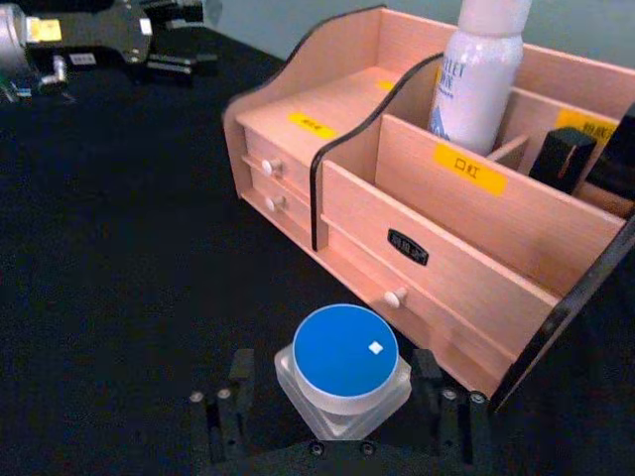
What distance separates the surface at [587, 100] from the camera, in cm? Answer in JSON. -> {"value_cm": 27.1}
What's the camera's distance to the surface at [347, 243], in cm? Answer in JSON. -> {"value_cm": 29.3}
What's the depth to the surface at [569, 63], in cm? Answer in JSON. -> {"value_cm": 27.0}
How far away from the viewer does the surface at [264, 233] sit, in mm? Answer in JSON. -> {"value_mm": 346}
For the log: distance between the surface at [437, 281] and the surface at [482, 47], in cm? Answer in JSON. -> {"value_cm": 13.5}
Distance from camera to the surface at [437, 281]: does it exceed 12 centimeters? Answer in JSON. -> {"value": true}
